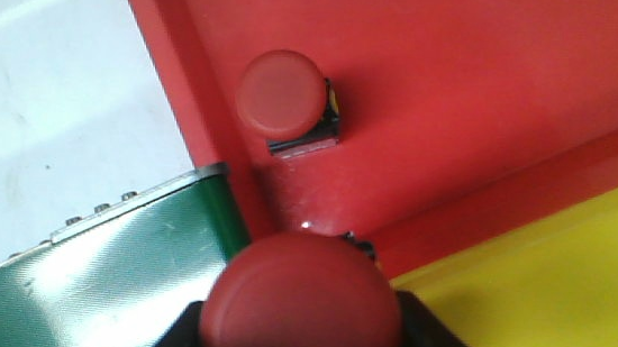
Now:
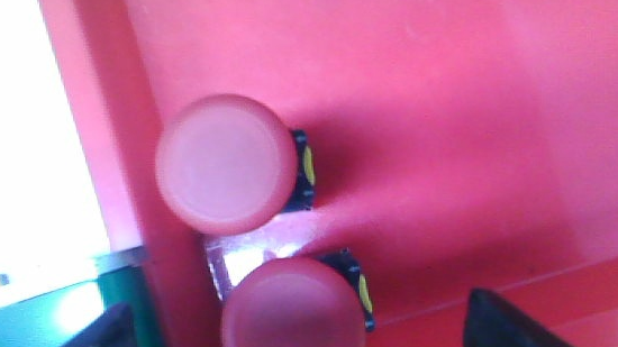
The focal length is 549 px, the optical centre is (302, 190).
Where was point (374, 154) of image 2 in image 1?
[380, 98]
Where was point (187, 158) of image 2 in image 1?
[255, 92]
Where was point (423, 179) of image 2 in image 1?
[417, 111]
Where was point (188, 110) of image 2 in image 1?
[253, 62]
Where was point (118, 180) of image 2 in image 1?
[202, 130]
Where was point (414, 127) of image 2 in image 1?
[407, 75]
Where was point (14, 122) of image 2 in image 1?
[119, 107]
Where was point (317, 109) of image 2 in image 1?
[335, 70]
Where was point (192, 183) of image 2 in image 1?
[260, 107]
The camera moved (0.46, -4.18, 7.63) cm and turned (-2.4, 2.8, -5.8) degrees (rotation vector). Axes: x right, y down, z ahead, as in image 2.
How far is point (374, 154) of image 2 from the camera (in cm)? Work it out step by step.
Match in image 1: (380, 98)
Lens distortion: small
Corrected for the turn = (380, 98) rotated by (2.4, -2.8, 5.8) degrees = (363, 82)
Shift in y = 82 − 154 = -72 px
Pixels from centre = 82 − 190 = -108 px
Depth = (focal length × move down − pixels from centre × move ahead) ÷ shift = (549 × (-4.18) − (-108) × 7.63) ÷ (-72) = (-2294.82 − (-824.04)) ÷ (-72) = -1470.78 ÷ (-72) = 20.4 cm
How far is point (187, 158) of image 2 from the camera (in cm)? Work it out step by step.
Match in image 1: (255, 92)
Lens distortion: small
Corrected for the turn = (255, 92) rotated by (2.4, -2.8, 5.8) degrees = (239, 62)
Shift in y = 62 − 158 = -96 px
Pixels from centre = 62 − 190 = -128 px
Depth = (focal length × move down − pixels from centre × move ahead) ÷ shift = (549 × (-4.18) − (-128) × 7.63) ÷ (-96) = (-2294.82 − (-976.64)) ÷ (-96) = -1318.18 ÷ (-96) = 13.7 cm
